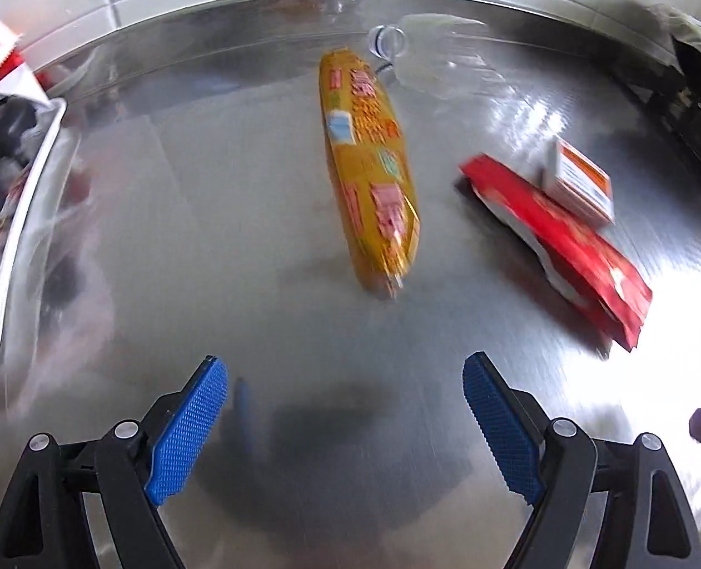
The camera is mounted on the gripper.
The camera sees the spot at (262,206) at a depth of 16.7 cm.
The camera sees the spot at (561,105) at a depth of 24.5 cm.
The camera sees the spot at (341,211) at a depth of 16.4 cm.
